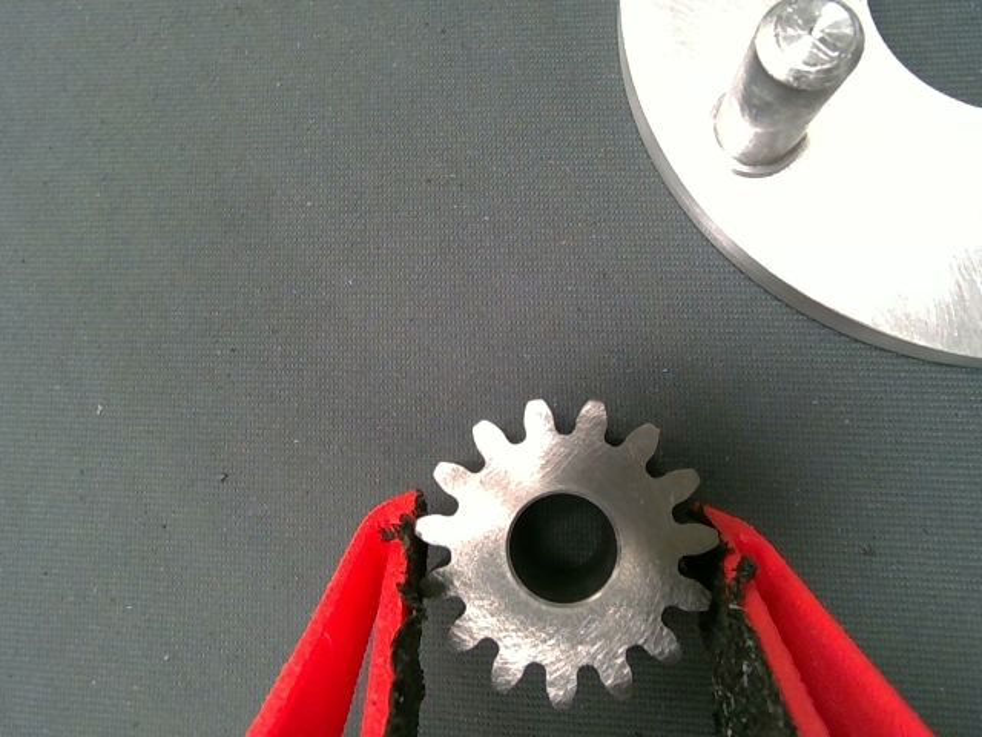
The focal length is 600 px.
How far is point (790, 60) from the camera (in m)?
0.08
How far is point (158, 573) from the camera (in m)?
0.11
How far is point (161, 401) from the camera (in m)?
0.12
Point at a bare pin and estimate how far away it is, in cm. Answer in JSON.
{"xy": [783, 76], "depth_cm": 7.7}
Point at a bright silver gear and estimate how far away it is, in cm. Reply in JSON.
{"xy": [637, 591], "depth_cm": 8.1}
